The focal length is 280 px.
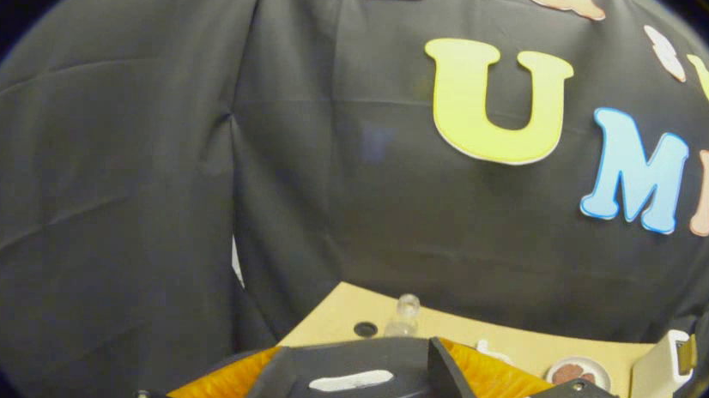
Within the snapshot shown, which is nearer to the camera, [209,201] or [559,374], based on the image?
[559,374]

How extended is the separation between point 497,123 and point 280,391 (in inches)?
26.62

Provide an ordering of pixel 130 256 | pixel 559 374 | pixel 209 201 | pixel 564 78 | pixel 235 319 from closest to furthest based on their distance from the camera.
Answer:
pixel 559 374, pixel 564 78, pixel 130 256, pixel 209 201, pixel 235 319

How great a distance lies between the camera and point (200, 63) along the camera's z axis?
604 millimetres

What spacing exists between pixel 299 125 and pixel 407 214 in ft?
1.313

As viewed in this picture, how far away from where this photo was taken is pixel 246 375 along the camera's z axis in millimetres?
98

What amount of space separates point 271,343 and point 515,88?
1.365m

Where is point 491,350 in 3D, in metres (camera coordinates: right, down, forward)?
(0.343, 0.418, 0.520)

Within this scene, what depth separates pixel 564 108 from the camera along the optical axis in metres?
0.485

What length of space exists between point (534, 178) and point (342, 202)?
50.5cm

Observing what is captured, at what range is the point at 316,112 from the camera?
706 mm

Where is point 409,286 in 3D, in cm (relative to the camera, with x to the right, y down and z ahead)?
(15.6, 28.0, 73.5)

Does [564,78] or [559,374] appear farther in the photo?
[564,78]

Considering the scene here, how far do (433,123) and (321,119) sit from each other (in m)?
0.293

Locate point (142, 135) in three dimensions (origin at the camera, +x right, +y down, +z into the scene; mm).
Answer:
(-531, -201, 524)

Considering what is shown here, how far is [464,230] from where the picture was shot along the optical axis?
2.116 feet

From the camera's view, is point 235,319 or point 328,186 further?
point 235,319

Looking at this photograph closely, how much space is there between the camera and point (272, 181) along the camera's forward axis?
79.8 cm

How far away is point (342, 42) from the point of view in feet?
2.094

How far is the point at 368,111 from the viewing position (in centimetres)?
66.5

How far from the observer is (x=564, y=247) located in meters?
0.562

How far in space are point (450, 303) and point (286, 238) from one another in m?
0.553

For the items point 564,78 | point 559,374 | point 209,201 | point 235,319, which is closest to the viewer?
point 559,374
